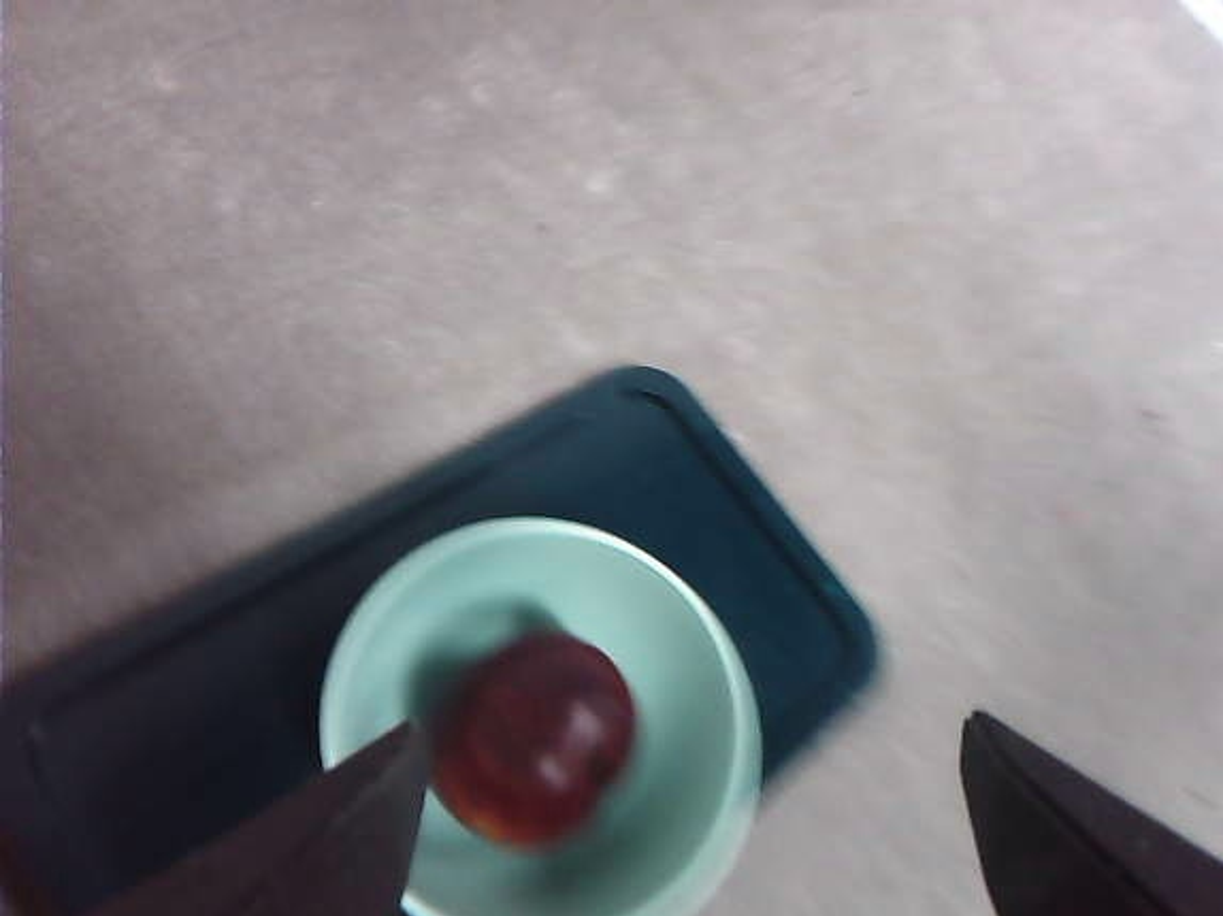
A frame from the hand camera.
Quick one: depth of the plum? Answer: 0.286m
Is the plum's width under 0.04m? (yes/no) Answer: no
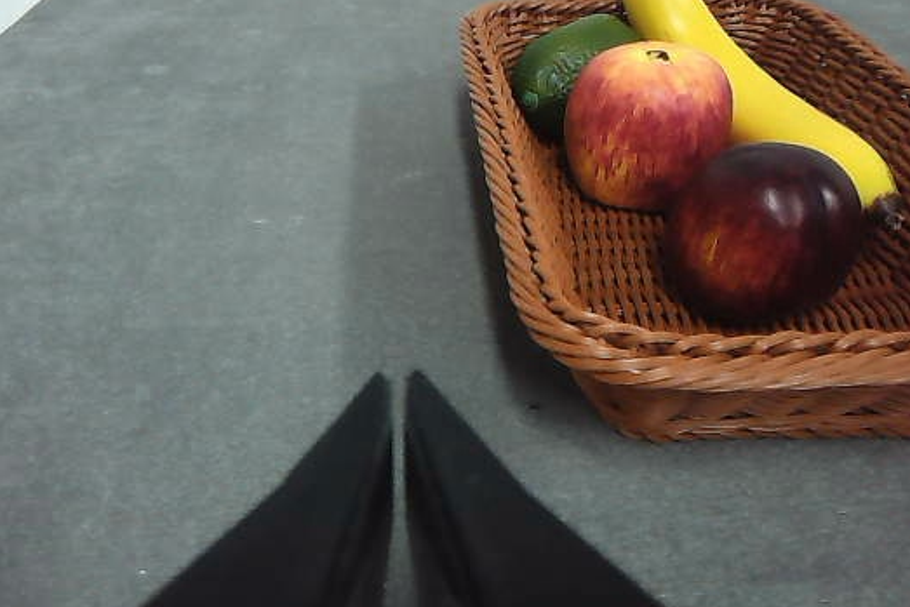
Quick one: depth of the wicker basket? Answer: 0.229m
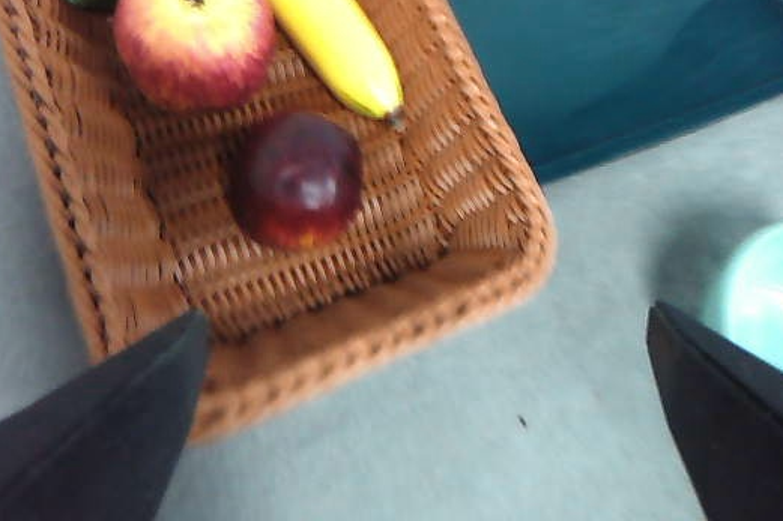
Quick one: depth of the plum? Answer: 0.284m
